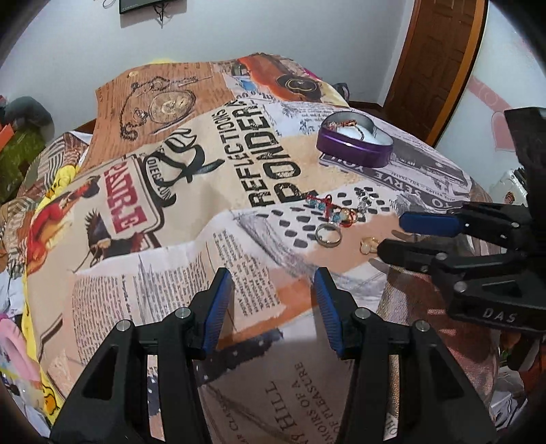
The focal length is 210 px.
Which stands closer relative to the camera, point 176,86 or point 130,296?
point 130,296

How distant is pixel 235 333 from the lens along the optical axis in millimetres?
113

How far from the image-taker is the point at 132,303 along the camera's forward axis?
0.129 m

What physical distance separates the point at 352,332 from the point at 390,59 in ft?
7.879

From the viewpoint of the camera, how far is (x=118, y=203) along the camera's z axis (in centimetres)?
18.9

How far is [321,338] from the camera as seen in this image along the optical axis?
0.113m

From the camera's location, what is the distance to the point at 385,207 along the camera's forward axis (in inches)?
7.65

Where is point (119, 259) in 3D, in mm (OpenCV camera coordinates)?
(-137, 35, 149)

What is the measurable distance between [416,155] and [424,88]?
1838 mm

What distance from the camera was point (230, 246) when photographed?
15.2 cm

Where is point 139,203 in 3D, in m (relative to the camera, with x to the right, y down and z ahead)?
(-0.148, -0.019, 0.199)

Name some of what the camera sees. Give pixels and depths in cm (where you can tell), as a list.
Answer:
- printed bedspread [143, 273]: 14.6 cm
- purple heart-shaped tin [355, 145]: 22.5 cm
- silver ring [328, 235]
- wooden door [433, 65]
- dark screen [142, 2]
- gold ring [369, 244]

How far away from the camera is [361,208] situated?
0.194 meters

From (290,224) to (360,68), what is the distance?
6.701ft

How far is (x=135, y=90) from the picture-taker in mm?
396

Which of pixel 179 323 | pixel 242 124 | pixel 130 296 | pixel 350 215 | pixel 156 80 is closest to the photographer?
pixel 179 323

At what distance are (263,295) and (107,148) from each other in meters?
0.501

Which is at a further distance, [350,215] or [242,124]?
[242,124]
